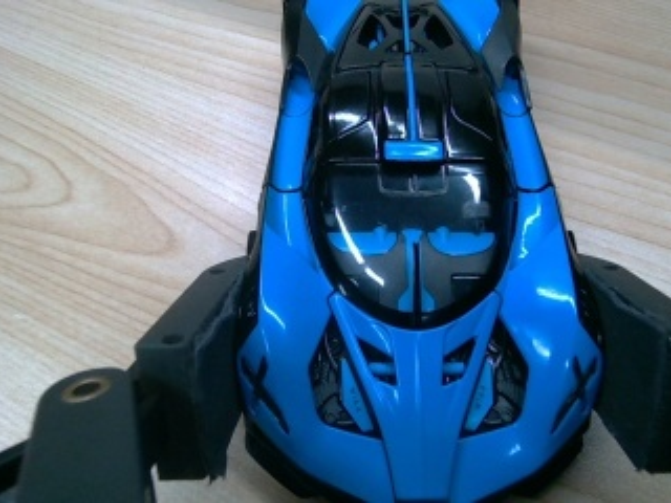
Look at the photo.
For this image, determine the depth of the point at (542, 195). -> Approx. 8.0 cm
Find the depth of the blue toy car @ (414, 260). -> Approx. 7.6 cm
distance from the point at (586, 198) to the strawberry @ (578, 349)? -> Not in view
Compare the depth of the point at (615, 338) and the point at (187, 267); which is closer to the camera? -> The point at (615, 338)
